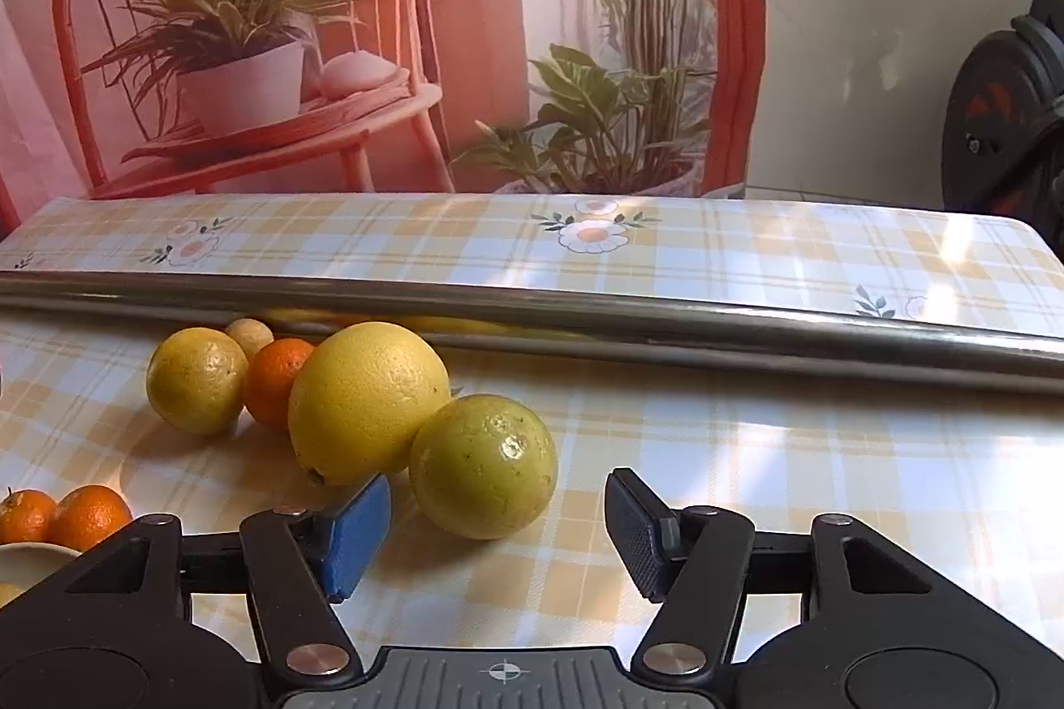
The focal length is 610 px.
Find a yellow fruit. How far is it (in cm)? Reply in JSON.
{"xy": [373, 382], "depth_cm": 19.7}
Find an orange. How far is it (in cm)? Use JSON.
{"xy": [270, 379], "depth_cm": 22.6}
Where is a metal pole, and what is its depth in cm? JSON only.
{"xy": [617, 327], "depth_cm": 23.8}
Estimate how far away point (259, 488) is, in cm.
22.5
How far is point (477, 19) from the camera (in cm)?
62.6
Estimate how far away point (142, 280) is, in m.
0.30
